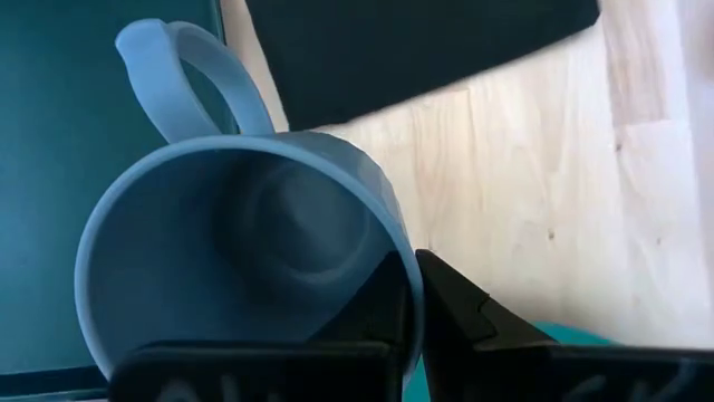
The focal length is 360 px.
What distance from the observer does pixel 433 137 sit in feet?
0.864

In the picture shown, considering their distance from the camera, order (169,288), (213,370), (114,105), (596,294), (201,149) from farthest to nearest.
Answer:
(114,105), (596,294), (169,288), (201,149), (213,370)

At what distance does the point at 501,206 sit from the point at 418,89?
0.338ft

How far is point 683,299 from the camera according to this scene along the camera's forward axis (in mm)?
246

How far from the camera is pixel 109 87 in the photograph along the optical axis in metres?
0.292

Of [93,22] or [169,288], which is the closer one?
[169,288]

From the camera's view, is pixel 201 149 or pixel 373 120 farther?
pixel 373 120

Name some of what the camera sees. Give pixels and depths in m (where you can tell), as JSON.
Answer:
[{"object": "pale blue-grey mug", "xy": [245, 247], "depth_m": 0.140}, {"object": "handle", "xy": [191, 78]}]

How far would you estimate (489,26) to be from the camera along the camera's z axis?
0.255 metres

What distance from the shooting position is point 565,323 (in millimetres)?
256

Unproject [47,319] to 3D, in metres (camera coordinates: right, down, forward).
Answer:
(-0.267, 0.098, 0.305)

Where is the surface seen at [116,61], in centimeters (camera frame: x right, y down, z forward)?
(-19.9, -11.6, 29.1)

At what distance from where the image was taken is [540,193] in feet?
0.838

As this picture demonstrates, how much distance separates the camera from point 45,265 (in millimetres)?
304

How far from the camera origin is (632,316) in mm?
250

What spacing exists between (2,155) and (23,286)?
0.372 ft

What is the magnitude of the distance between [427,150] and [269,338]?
18.2 cm

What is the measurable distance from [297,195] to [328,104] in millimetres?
147
